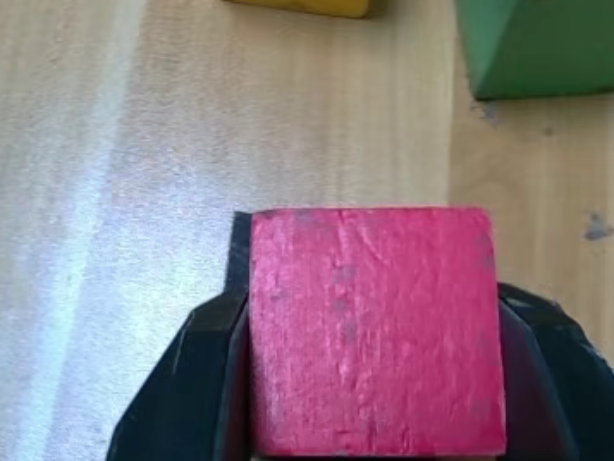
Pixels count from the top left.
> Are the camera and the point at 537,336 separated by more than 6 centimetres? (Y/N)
Y
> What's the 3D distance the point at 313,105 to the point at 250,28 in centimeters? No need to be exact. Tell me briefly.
Roughly 3 centimetres in a straight line.
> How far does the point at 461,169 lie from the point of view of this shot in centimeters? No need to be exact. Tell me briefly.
16 centimetres, roughly.
